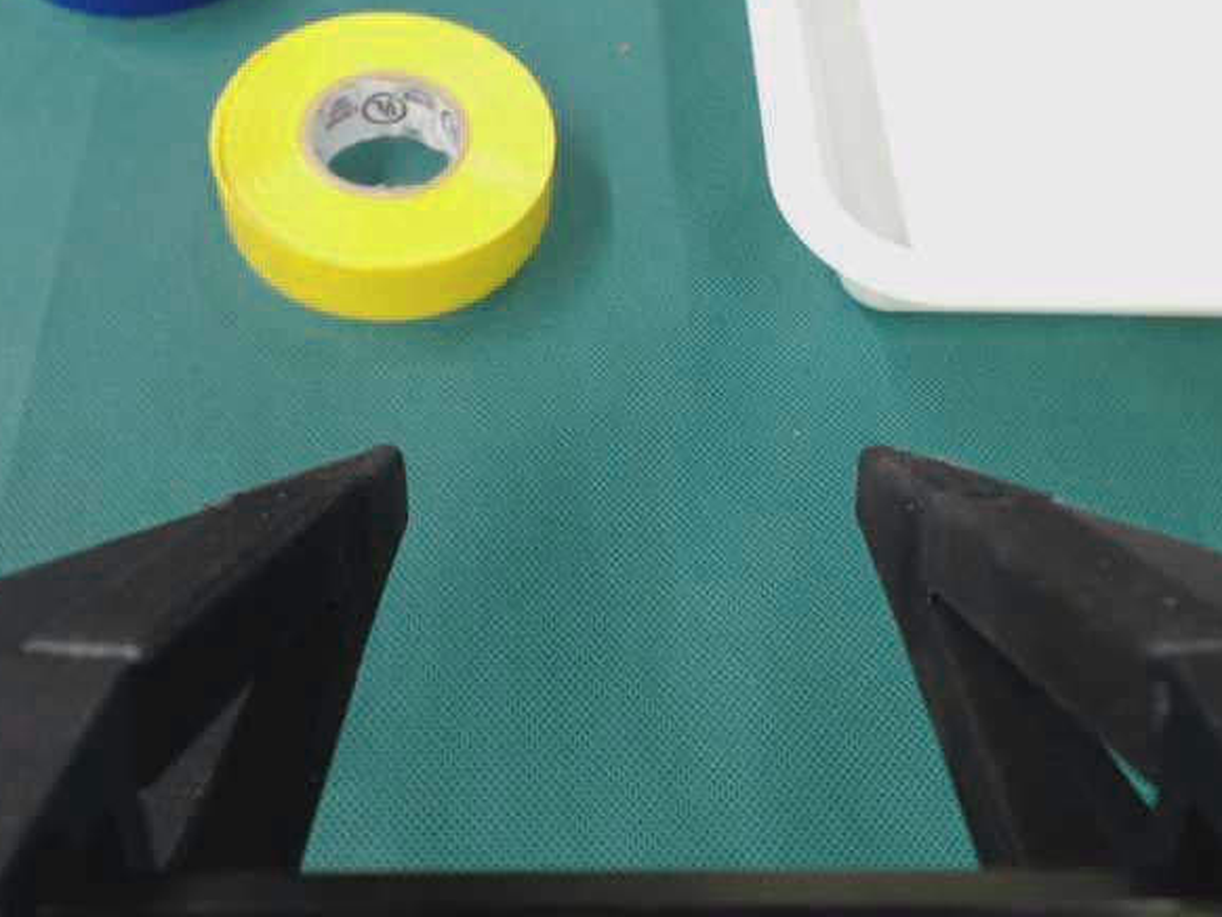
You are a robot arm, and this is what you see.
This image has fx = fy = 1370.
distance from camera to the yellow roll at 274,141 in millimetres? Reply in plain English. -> The camera is 290mm from the yellow roll at 274,141.
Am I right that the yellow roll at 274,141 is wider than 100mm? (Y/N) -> N
